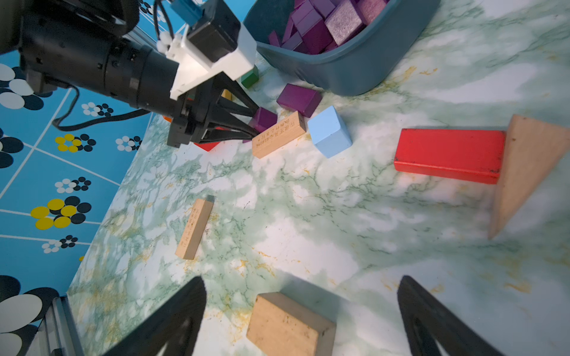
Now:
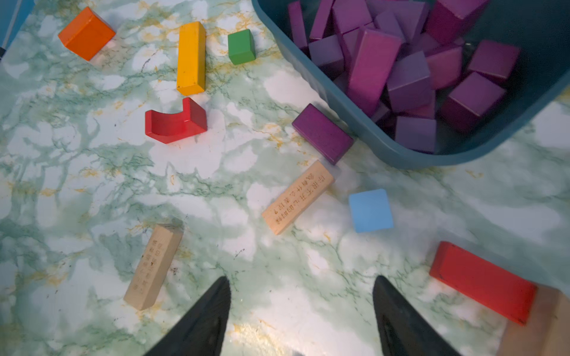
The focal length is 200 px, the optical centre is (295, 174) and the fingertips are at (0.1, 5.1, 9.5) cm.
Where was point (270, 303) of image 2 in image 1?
[266, 237]
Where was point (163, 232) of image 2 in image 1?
[199, 201]
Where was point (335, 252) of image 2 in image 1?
[313, 181]
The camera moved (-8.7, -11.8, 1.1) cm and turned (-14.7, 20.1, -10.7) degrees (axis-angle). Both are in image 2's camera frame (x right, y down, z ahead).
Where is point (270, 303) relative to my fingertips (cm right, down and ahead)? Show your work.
In image 1: (266, 237)
Lens distortion: small
Corrected for the turn = (266, 237) rotated by (14.7, -20.1, 10.7) degrees = (183, 174)
Shift in y = 174 - 303 = -129 px
Pixels from centre = 174 - 174 = 0 px
Depth = (focal length * move down - pixels from centre * move ahead) / shift = (200 * (-11.8) - 0 * 1.1) / (-129) = (-2360 - 0) / (-129) = -2360 / (-129) = 18.3 cm
Right of the camera: about -2.3 cm
Down from the camera: about 11.2 cm
From the fingertips = (right, down, depth) - fingertips = (-2.3, 11.2, 18.3) - (0.1, 5.1, 9.5) = (-2.4, 6.1, 8.8) cm
If I closed now, would that point be between the fingertips? no
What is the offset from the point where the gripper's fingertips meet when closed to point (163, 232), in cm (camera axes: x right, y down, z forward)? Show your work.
In image 1: (199, 201)
Lens distortion: small
Corrected for the turn = (199, 201) rotated by (14.7, -20.1, 10.7) degrees = (89, 117)
Shift in y = 117 - 232 = -115 px
Pixels from centre = 117 - 174 = -57 px
Depth = (focal length * move down - pixels from centre * move ahead) / shift = (200 * (-11.8) - (-57) * 1.1) / (-115) = (-2360 - (-62.7)) / (-115) = -2297.3 / (-115) = 20.0 cm
Right of the camera: about -13.4 cm
Down from the camera: about 5.5 cm
From the fingertips = (right, down, depth) - fingertips = (-13.4, 5.5, 20.0) - (0.1, 5.1, 9.5) = (-13.5, 0.4, 10.5) cm
If I closed now, would that point be between the fingertips? no
